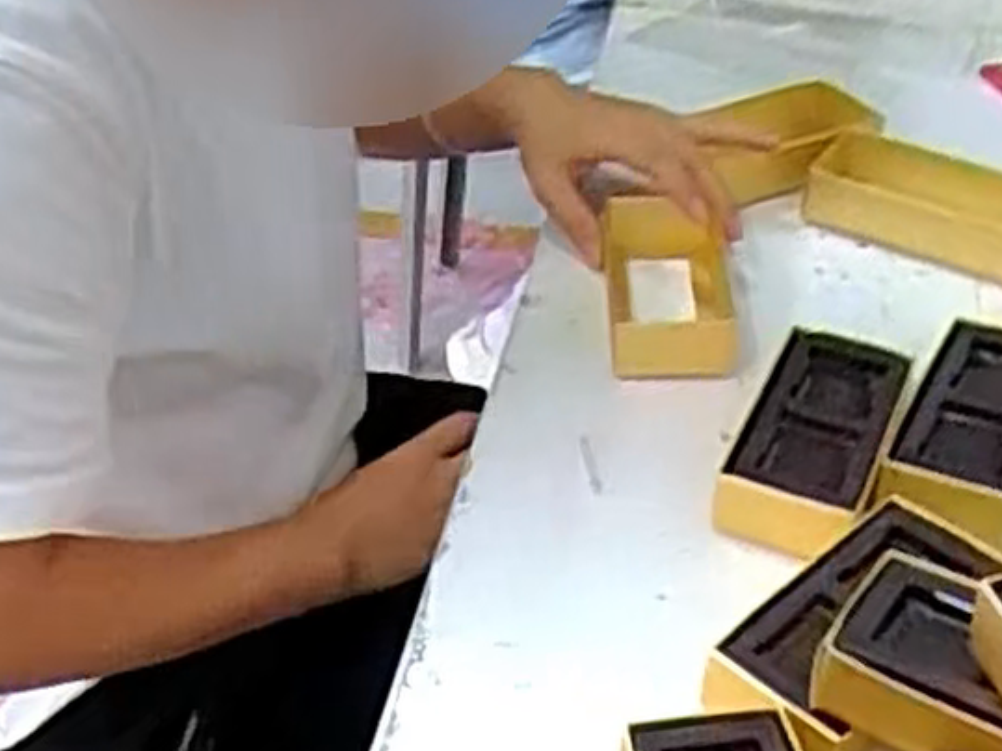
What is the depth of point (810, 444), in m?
0.549
